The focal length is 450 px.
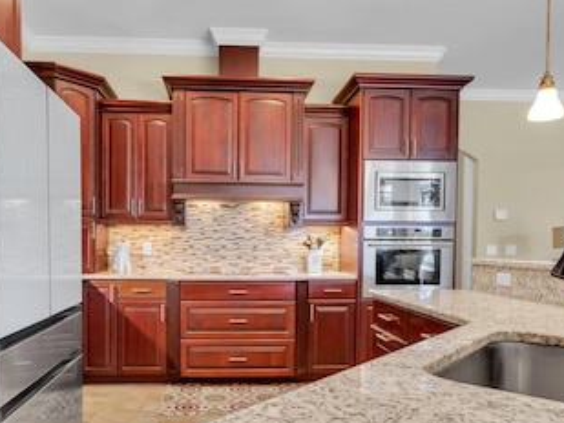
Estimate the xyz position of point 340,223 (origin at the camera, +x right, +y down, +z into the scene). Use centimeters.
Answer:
(46, 12, 388)

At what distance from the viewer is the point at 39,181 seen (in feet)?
4.96

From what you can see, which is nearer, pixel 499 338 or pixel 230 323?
pixel 499 338

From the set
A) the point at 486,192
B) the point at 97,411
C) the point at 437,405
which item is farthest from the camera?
the point at 486,192

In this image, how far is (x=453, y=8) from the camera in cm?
359

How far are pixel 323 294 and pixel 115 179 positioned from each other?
1910mm

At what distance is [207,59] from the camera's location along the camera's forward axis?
13.2 feet

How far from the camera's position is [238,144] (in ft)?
11.9

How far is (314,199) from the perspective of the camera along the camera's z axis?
3.83 meters

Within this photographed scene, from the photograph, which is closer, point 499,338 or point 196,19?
point 499,338

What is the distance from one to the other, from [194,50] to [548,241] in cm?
435

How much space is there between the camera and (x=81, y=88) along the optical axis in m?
3.40

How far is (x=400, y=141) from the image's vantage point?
3.67 metres

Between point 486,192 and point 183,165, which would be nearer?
point 183,165

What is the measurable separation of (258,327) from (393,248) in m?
1.20

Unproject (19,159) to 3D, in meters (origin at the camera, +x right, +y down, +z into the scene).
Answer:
(-0.84, -0.16, 1.38)

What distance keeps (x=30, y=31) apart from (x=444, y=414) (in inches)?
165

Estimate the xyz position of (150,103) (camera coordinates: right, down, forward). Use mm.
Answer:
(-1091, -860, 3677)

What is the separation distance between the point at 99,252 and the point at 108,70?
5.23 ft

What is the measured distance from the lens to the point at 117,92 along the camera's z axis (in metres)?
3.94

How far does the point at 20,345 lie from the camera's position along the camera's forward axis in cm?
132

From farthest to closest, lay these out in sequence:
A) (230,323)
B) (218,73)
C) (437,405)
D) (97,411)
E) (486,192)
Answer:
1. (486,192)
2. (218,73)
3. (230,323)
4. (97,411)
5. (437,405)

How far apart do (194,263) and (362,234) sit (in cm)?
148
